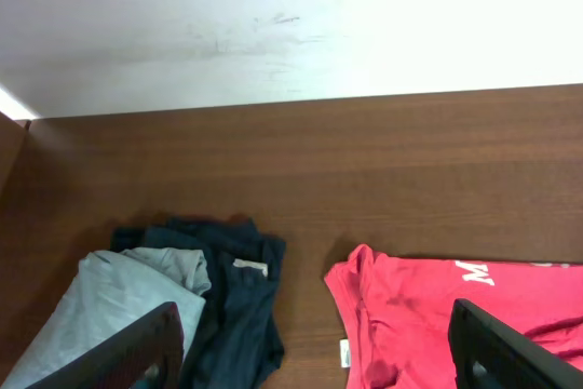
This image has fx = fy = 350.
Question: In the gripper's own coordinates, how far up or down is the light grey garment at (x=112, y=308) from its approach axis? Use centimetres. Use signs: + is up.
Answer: -22.2

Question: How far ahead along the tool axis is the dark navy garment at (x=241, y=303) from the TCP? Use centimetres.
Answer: 26.3

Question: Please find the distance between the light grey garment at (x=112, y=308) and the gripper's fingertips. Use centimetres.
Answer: 39.8

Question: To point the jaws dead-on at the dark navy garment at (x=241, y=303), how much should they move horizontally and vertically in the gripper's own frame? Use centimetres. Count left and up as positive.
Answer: (+9.6, -24.2)

